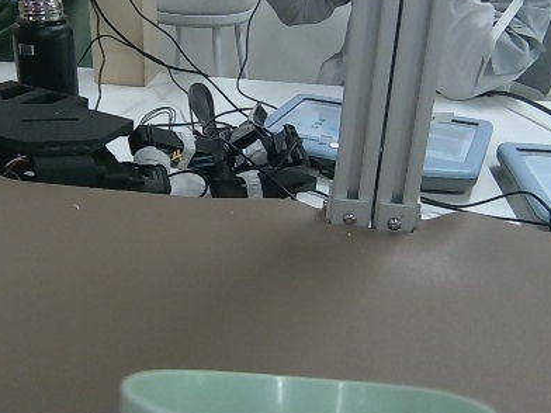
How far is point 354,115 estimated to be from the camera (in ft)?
1.526

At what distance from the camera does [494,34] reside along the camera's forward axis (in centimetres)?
107.5

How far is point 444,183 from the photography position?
79.5 centimetres

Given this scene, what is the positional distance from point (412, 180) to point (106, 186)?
0.279m

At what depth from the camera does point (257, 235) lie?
48.8 cm

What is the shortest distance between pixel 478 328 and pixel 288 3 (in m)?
1.005

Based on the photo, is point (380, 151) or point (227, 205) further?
point (227, 205)

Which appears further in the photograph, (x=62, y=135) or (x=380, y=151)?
(x=62, y=135)

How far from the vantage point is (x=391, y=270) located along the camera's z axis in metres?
0.456

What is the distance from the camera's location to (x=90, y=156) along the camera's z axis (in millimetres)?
580

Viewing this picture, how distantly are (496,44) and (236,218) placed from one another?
0.756 meters

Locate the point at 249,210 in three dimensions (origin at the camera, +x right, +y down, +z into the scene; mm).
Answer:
(-21, 3, 522)

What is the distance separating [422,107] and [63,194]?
0.290m

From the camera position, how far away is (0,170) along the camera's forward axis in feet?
1.924

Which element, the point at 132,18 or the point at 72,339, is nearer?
the point at 72,339

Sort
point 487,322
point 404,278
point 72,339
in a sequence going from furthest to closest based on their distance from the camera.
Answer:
point 404,278 → point 487,322 → point 72,339

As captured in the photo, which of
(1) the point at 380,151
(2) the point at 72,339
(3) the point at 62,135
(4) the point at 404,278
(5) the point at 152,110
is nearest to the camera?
(2) the point at 72,339

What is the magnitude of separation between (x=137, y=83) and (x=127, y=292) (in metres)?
0.790

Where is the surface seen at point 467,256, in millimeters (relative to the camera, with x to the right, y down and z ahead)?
(136, 35, 478)

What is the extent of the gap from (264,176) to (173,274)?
0.325 m

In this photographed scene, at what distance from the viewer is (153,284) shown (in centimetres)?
42.7

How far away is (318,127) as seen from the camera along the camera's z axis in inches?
36.14

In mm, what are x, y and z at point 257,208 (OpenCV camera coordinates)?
(-14, 2, 525)
